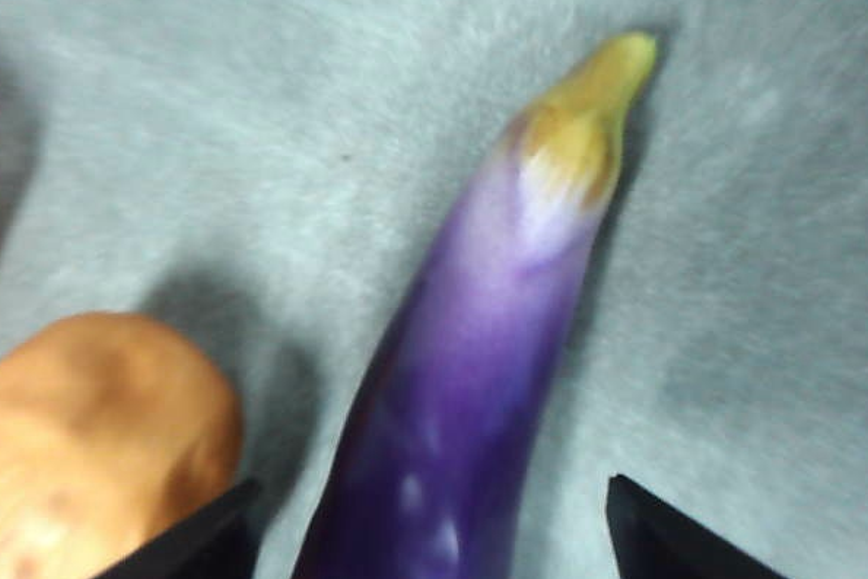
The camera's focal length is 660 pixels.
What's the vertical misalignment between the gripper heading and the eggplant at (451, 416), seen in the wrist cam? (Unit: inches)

0.9 inches up

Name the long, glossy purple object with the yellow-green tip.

An eggplant

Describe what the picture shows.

A purple eggplant and a rounded orange-brown object lie on a grey-green surface, with dark gripper fingertips at the bottom edge.

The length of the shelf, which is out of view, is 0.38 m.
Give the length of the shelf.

0.38 m

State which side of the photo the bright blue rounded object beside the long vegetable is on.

It's orange-brown, not blue, and on the left.

